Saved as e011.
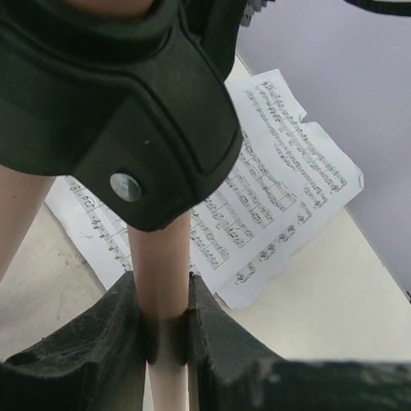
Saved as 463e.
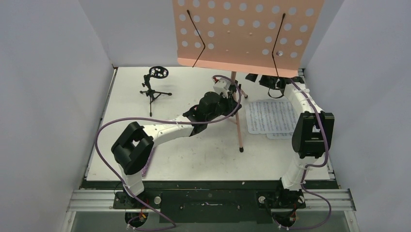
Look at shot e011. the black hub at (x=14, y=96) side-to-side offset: 0.6 inches left
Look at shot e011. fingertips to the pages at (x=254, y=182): 13.5 inches
